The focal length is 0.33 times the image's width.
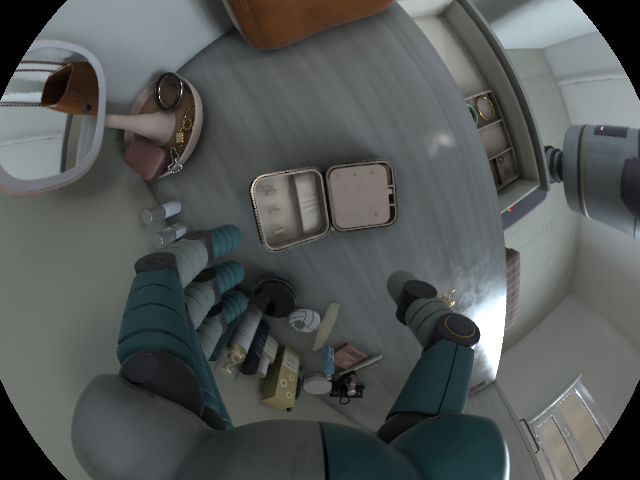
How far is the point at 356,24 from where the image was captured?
0.695 ft

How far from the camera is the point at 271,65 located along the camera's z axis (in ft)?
0.80

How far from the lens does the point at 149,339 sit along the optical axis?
46 millimetres

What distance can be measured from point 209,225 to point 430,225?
38.3 cm

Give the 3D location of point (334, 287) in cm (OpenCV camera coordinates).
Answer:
(2.6, 8.5, 36.8)

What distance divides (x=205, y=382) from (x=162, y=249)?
0.33 metres

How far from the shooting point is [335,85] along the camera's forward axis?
25.6 cm

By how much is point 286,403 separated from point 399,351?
0.924 feet

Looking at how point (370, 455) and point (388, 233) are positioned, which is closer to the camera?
point (370, 455)

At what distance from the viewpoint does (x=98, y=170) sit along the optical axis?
197 millimetres

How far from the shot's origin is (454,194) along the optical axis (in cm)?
30.4

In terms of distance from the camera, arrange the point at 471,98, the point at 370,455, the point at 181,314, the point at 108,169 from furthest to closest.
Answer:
the point at 471,98, the point at 108,169, the point at 181,314, the point at 370,455

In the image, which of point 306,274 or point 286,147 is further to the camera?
point 306,274

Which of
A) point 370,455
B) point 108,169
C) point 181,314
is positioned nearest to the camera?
point 370,455

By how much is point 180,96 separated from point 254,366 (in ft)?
1.50

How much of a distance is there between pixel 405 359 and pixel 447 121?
52.4cm

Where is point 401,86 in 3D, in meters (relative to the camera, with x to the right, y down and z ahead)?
(0.127, -0.240, 0.250)

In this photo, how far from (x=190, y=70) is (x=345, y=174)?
0.34 metres

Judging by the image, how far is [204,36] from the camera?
196 mm

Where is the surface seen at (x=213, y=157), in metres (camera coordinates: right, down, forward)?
(-0.174, -0.135, 0.296)

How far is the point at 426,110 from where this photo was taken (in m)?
0.26

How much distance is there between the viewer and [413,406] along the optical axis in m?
0.06

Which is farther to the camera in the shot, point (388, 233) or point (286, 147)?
point (388, 233)
